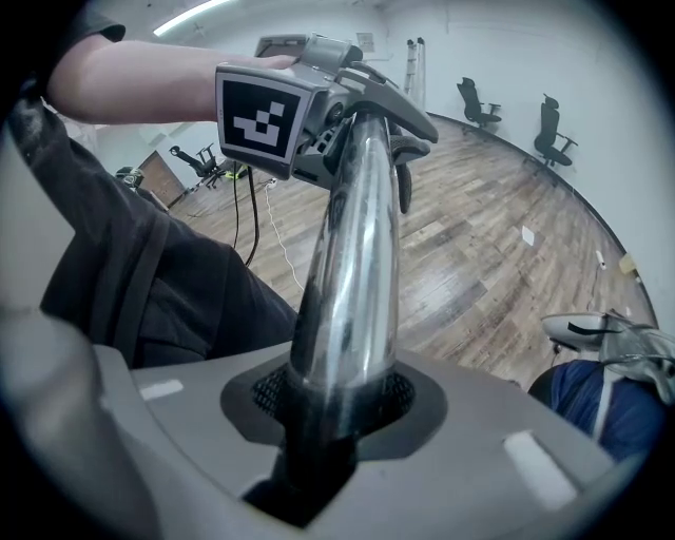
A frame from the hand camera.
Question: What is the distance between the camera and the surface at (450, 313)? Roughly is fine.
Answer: 0.72 m

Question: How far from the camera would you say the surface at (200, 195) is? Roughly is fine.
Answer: 2.40 m

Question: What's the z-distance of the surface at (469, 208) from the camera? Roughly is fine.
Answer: 1.03 m

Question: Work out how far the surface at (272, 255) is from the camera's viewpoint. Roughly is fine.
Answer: 1.16 m

